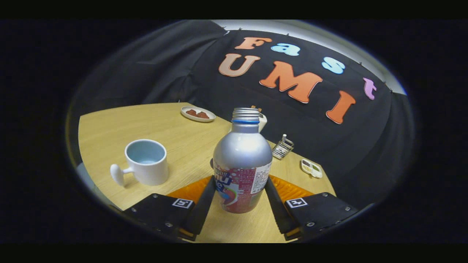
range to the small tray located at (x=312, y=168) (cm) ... 54
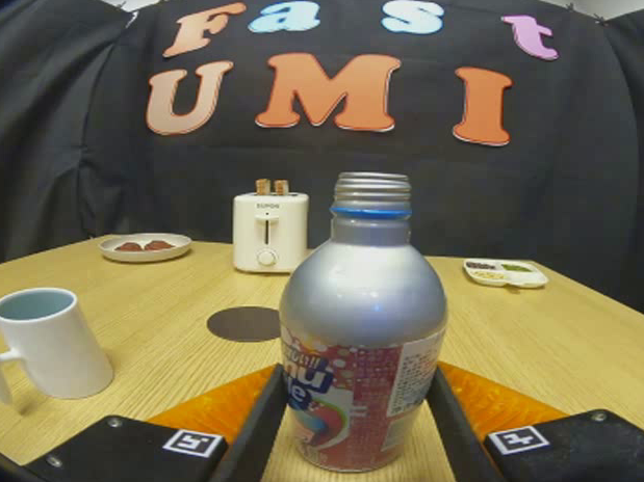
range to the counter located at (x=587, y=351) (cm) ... 30
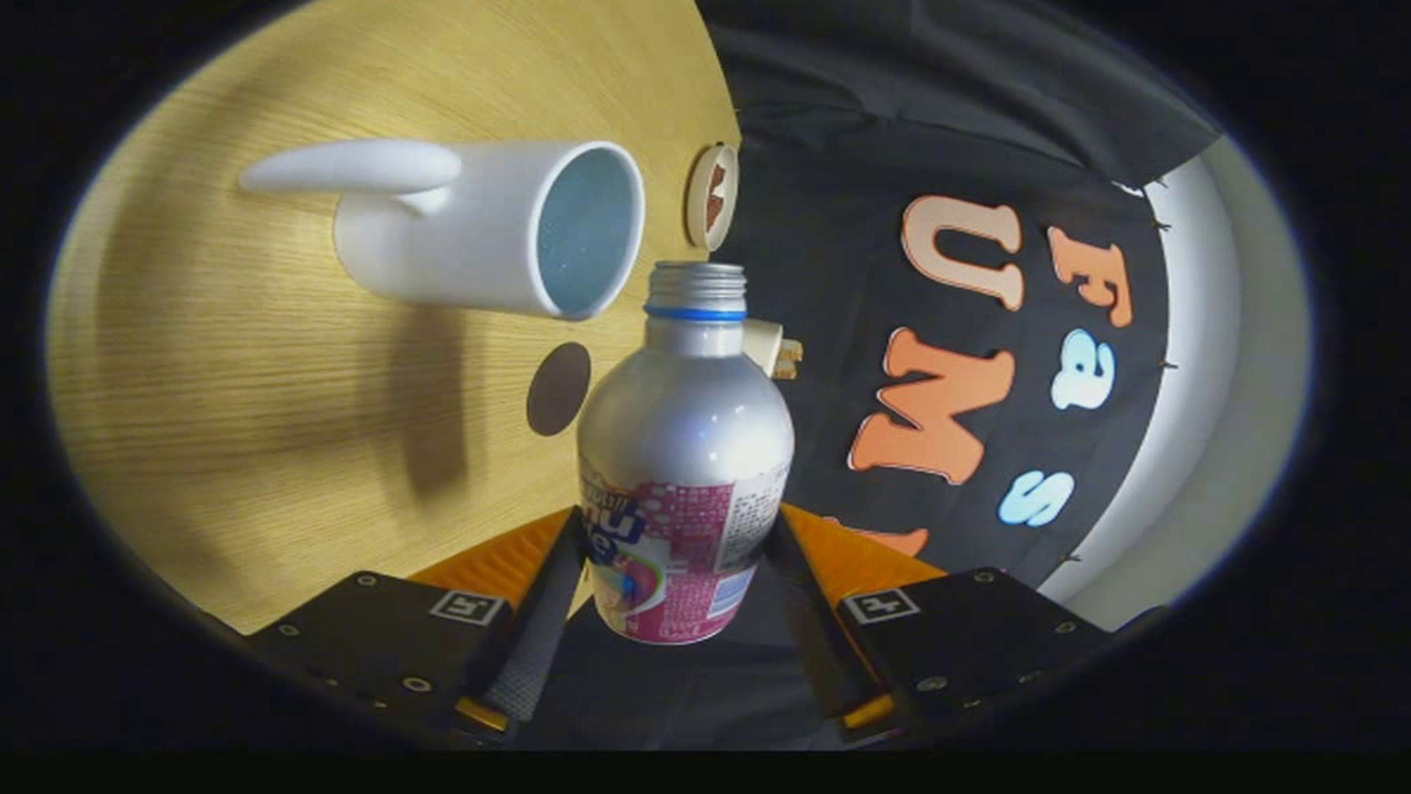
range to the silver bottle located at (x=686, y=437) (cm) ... 11
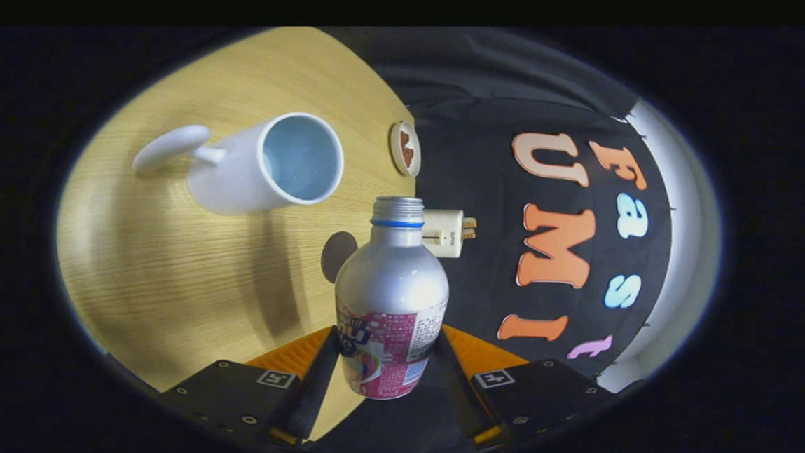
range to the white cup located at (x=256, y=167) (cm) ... 10
